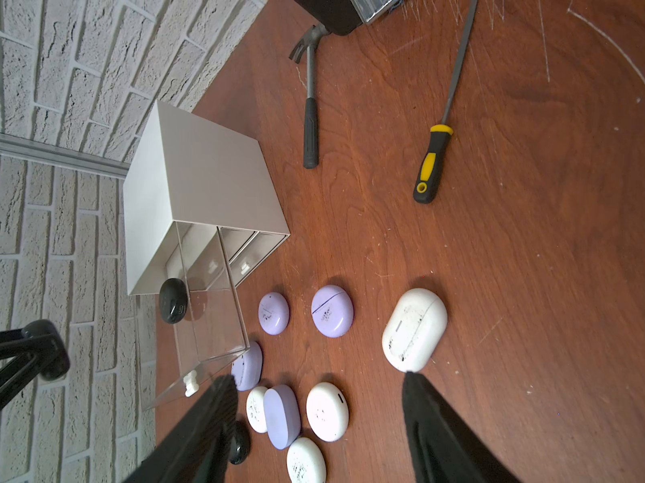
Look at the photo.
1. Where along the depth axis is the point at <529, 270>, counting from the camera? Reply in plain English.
Somewhere near 18.6 cm.
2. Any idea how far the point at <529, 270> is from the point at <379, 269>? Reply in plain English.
It's about 11.6 cm.
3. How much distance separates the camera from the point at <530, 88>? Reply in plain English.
Maybe 19.1 cm.
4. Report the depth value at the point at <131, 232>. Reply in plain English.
Maybe 34.3 cm.
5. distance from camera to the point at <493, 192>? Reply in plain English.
About 20.3 cm.
